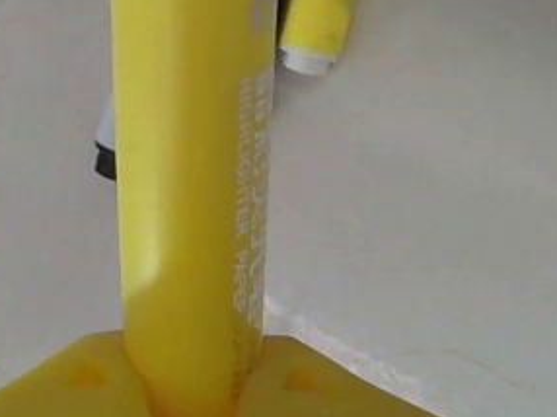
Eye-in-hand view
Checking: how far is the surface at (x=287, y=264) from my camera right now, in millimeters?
That's 211 mm.
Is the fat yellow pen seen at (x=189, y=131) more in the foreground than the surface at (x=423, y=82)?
yes
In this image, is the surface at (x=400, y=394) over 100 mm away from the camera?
yes
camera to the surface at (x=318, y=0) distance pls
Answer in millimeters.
Roughly 184 mm.
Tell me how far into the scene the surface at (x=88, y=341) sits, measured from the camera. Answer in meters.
Maybe 0.088 m.
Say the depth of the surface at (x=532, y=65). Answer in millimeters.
The surface at (x=532, y=65) sits about 180 mm away.
